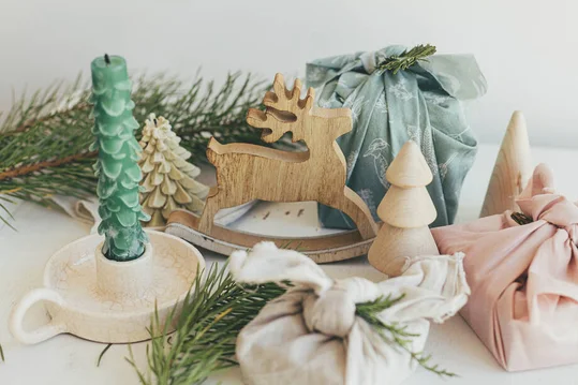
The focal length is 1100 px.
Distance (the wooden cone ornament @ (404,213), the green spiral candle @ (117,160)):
0.201 metres
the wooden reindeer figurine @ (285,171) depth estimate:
0.829 metres
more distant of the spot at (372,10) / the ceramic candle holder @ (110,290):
The spot at (372,10)
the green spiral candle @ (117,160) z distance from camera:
0.737 metres
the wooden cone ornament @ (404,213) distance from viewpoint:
0.772 metres
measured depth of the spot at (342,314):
0.696 metres
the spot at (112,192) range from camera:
0.747 metres
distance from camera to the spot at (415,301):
0.713 metres
